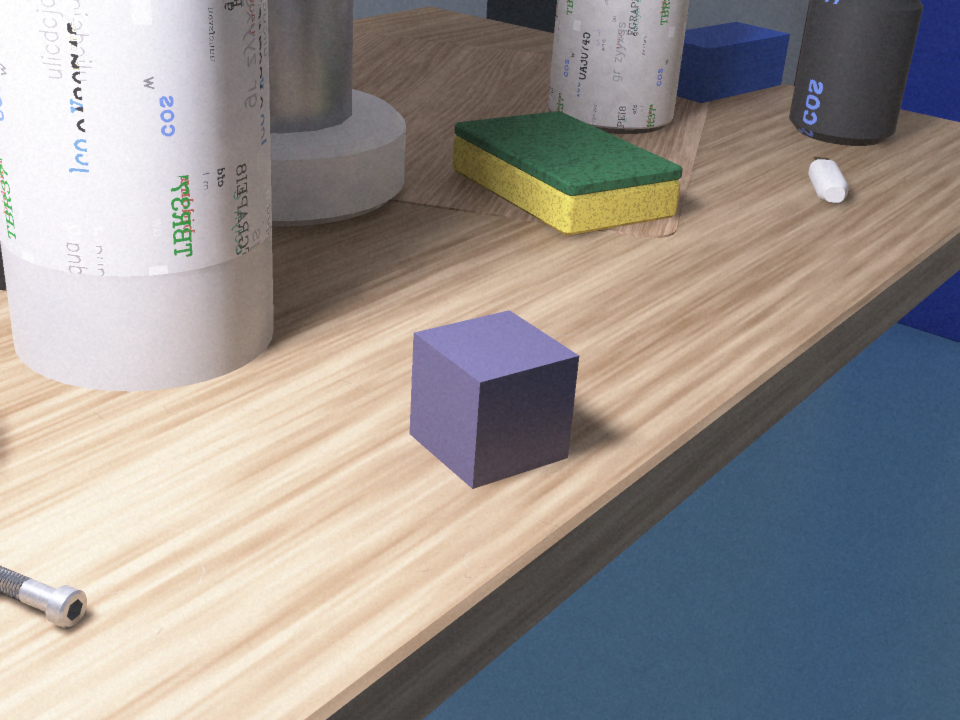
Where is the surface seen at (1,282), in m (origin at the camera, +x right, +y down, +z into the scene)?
(-0.177, -0.029, 0.437)

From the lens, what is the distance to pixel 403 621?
0.943 feet

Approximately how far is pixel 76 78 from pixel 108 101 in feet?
0.03

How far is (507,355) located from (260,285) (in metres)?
0.10

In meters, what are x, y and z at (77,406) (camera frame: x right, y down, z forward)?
(-0.125, 0.014, 0.368)

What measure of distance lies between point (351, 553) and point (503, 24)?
0.69 metres

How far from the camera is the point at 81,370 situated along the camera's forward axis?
0.38 meters

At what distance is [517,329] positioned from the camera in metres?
0.36

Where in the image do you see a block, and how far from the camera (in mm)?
(492, 397), 330 mm

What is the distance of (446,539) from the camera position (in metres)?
0.32

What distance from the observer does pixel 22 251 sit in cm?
36.6

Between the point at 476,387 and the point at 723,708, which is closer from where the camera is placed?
the point at 476,387

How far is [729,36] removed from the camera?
0.77 m

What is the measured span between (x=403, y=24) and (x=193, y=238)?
0.58 m

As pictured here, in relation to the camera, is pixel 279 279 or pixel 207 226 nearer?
pixel 207 226

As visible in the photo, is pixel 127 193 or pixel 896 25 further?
pixel 896 25

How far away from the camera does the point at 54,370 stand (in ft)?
1.25

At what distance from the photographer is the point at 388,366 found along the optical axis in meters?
0.41
